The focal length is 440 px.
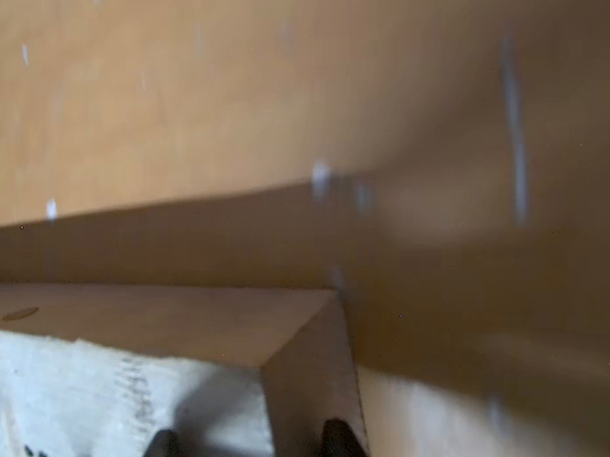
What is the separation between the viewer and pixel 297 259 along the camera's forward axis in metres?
0.117

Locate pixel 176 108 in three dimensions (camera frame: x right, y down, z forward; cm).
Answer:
(-3.8, -3.3, 12.2)

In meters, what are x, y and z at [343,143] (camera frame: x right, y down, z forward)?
(0.008, -0.019, 0.104)

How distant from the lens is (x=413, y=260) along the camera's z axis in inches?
4.12

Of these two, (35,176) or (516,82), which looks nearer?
(516,82)

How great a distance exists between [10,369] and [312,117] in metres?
0.112

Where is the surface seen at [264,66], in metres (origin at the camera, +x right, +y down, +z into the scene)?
(-0.011, -0.038, 0.107)

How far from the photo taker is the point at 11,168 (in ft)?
0.548

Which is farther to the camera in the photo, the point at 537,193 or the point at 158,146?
the point at 158,146

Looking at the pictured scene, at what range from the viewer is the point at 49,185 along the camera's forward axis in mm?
158

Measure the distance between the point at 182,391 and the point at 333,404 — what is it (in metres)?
0.034

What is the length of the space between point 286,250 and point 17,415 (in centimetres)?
9.7

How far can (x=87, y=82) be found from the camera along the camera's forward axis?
0.443 ft

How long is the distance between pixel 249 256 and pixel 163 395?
1.75 inches

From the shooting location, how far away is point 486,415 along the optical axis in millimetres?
107

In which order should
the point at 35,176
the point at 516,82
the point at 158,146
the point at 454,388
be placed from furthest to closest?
the point at 35,176
the point at 158,146
the point at 454,388
the point at 516,82

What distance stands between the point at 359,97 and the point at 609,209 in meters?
0.049

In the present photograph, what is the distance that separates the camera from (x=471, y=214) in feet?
0.318

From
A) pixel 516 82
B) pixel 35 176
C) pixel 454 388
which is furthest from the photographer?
pixel 35 176

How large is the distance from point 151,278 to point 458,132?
4.04 inches

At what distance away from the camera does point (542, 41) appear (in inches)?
3.31

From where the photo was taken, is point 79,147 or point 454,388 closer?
point 454,388

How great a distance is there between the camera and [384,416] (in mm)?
118
